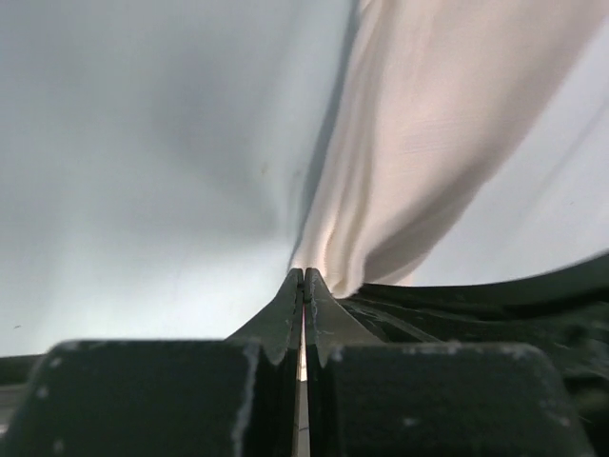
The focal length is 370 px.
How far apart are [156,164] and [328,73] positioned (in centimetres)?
6.2

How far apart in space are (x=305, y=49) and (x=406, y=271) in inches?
5.09

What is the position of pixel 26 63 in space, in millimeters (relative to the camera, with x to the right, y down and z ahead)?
(-64, -37, 84)

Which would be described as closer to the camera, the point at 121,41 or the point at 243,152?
the point at 121,41

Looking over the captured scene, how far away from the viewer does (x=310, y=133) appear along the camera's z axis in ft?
0.432

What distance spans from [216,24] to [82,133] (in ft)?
0.151

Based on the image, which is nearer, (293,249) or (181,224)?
(181,224)

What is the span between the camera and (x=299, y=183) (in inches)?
5.62

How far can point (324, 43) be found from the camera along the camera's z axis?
11.5 cm

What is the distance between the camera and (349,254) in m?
0.167

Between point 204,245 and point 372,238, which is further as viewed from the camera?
point 372,238

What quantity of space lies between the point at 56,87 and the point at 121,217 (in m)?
0.041

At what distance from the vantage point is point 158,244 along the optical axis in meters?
0.129

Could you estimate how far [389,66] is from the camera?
0.429ft

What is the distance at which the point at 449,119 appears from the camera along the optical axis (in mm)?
158

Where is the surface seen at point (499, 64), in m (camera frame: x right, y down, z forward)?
(0.082, -0.069, 0.157)

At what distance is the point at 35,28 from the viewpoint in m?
0.082

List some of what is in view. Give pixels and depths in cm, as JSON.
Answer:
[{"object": "napkin", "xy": [419, 143], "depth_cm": 15.6}]
